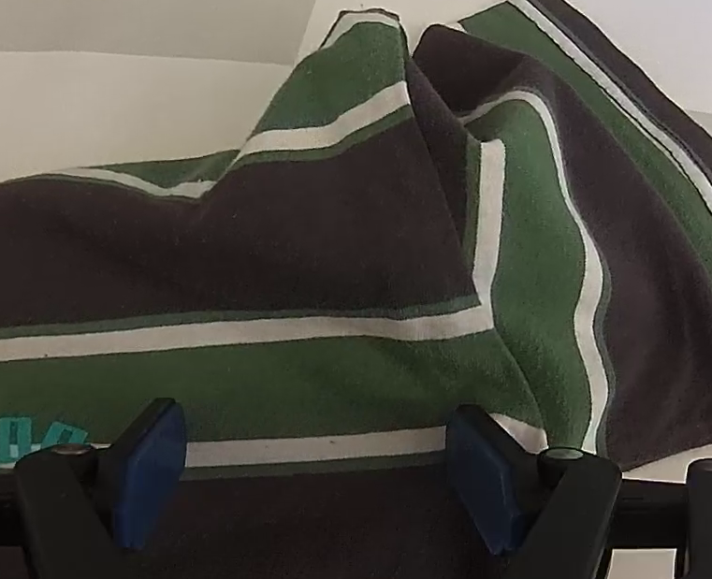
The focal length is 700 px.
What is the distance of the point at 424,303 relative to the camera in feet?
0.52

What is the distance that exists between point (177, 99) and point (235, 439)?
131 millimetres

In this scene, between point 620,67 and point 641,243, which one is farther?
point 620,67

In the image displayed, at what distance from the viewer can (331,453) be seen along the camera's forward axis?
0.515 ft

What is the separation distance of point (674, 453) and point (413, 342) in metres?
0.07

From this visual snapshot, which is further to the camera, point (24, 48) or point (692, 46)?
point (24, 48)

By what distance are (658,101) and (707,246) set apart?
0.06 metres

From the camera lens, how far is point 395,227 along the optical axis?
0.524 ft

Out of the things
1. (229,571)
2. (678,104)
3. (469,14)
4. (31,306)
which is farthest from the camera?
(469,14)

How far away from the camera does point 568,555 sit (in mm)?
69

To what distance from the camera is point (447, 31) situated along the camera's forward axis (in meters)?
0.23

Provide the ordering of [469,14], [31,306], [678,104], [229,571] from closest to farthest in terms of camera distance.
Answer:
[229,571] < [31,306] < [678,104] < [469,14]

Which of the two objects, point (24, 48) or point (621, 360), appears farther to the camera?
point (24, 48)

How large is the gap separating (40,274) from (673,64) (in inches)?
8.63

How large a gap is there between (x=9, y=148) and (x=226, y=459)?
151 mm

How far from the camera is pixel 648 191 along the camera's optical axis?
0.607ft

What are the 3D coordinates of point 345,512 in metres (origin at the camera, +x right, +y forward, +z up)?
(-0.002, 0.153, -0.050)

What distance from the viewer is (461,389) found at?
0.16 m

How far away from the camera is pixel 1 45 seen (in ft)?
0.84

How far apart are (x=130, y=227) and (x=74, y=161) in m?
0.07

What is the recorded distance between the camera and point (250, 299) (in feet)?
0.54

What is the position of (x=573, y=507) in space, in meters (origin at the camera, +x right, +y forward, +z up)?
(0.027, 0.080, -0.027)

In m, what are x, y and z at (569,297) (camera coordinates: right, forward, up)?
(0.053, 0.167, -0.002)
